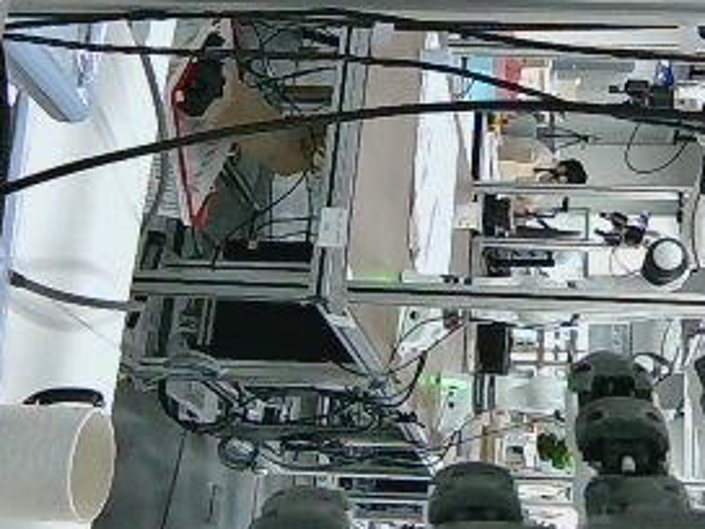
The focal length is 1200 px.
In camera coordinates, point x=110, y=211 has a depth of 118.7 centimeters.
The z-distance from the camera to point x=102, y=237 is 116.8 centimeters.
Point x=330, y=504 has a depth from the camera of 19.1 centimeters.
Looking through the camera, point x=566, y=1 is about 47.8 centimeters away.
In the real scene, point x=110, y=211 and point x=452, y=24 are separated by 74.2 centimeters, point to point.
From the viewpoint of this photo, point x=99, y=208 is 115.8 centimeters away.
